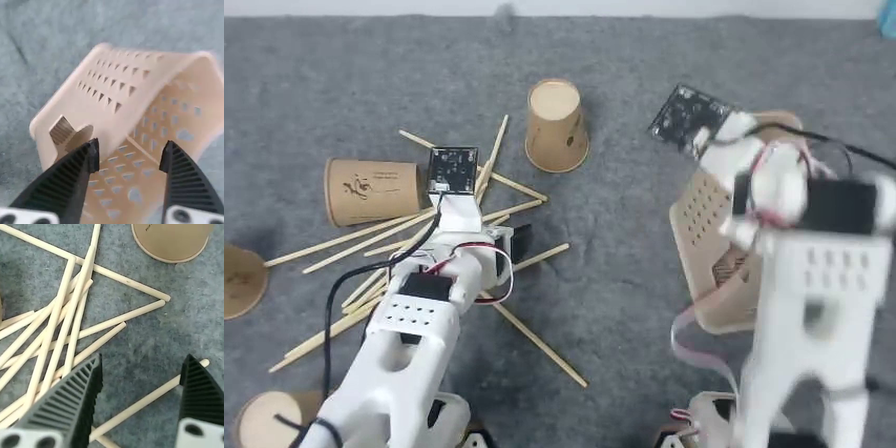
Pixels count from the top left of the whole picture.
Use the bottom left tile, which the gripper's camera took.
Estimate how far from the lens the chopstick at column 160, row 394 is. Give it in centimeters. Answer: 13.9
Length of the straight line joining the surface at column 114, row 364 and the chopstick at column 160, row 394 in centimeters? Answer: 3.6
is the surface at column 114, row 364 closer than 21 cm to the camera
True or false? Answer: True
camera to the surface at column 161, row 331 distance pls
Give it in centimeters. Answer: 14.7
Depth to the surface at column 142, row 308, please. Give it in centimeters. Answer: 14.5
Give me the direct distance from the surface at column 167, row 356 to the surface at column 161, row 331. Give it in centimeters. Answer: 1.8
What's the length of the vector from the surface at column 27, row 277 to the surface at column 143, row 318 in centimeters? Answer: 8.5
